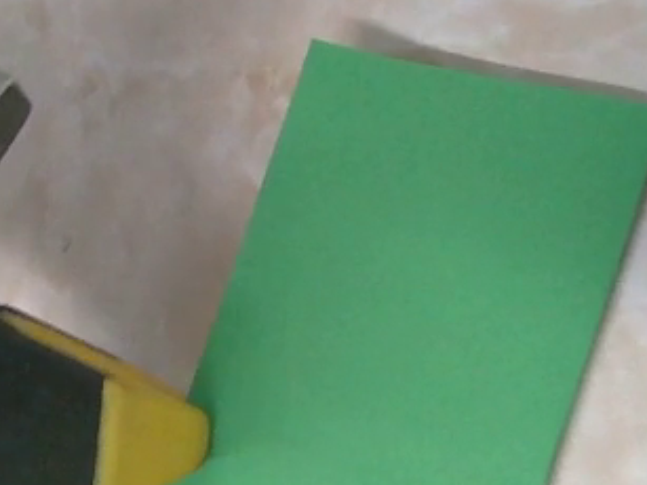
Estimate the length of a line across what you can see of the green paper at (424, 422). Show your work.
True size ≈ 9.7 cm
Edge pixels: (206, 347), (551, 467)
Size in pixels = √((551 - 206)² + (467 - 347)²) = 365 px
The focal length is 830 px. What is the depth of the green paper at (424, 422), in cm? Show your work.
Depth = focal length × true size / size in pixels = 830 × 9.7 / 365 = 22.1 cm
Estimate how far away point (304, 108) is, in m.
0.234
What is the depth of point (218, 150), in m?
0.284
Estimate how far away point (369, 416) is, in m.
0.214
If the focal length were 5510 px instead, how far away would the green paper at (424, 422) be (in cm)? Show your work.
Depth = focal length × true size / size in pixels = 5510 × 9.7 / 365 = 146.4 cm
